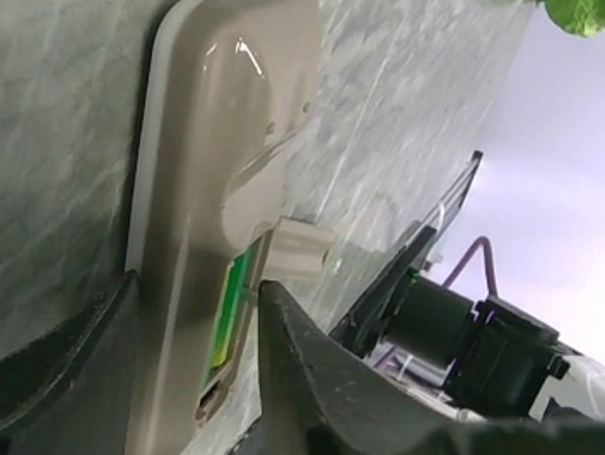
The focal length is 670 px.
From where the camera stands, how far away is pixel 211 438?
0.293 metres

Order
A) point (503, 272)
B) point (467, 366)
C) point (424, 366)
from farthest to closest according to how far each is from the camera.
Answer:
point (503, 272) → point (424, 366) → point (467, 366)

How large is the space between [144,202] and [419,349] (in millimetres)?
445

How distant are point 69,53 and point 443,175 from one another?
516 millimetres

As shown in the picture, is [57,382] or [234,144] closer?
[57,382]

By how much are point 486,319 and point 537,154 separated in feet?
0.988

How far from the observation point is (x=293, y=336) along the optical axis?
10.8cm

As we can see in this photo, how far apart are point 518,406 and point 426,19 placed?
30.7cm

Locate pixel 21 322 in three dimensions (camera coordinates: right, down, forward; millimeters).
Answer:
(-56, 19, 128)

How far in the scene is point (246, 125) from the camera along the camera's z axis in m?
0.133

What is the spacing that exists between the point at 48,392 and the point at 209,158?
61 millimetres

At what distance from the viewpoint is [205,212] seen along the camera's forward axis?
137mm

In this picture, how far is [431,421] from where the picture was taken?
2.98 inches

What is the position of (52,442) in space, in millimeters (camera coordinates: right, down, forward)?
(-29, 25, 75)

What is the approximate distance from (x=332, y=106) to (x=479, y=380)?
1.103 ft

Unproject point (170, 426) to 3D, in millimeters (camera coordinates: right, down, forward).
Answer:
(-35, 52, 174)

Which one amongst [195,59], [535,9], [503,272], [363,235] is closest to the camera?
[195,59]

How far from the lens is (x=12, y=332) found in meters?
0.127

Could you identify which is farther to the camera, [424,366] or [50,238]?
[424,366]

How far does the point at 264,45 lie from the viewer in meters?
0.128

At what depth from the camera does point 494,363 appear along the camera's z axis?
513 millimetres

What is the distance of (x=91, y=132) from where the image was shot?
12.2 centimetres

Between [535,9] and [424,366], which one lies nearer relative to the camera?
[424,366]
